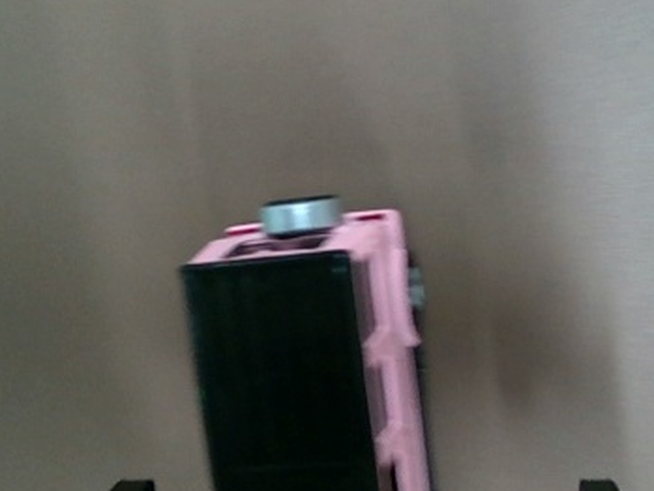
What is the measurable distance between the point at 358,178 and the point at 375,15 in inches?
1.81

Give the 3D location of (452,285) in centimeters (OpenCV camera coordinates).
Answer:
(3.6, 1.1, 20.5)

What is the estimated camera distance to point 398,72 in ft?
0.662

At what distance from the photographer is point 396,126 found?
0.204 m

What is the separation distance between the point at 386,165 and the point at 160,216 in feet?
0.235

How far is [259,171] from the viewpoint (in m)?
0.217

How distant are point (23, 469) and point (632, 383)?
195 mm

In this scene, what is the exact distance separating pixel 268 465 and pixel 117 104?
0.119 meters

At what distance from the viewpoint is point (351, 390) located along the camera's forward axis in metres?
0.165

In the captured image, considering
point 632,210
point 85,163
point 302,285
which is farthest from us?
point 85,163

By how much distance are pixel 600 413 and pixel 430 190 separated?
79mm

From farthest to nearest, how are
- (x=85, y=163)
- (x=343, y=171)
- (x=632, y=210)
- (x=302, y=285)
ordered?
(x=85, y=163)
(x=343, y=171)
(x=632, y=210)
(x=302, y=285)

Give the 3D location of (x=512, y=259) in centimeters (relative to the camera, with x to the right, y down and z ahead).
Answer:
(5.2, 0.4, 20.0)

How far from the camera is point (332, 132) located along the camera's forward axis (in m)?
0.209

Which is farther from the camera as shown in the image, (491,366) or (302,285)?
(491,366)

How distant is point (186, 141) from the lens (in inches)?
8.73

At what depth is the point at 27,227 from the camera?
240 millimetres

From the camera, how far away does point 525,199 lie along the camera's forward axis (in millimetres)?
197

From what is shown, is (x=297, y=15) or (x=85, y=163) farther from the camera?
(x=85, y=163)

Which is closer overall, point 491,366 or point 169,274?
point 491,366

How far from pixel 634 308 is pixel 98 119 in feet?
0.549

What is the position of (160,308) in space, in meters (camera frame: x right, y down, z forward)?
(-0.050, 0.019, 0.231)

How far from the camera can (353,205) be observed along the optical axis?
8.28 inches
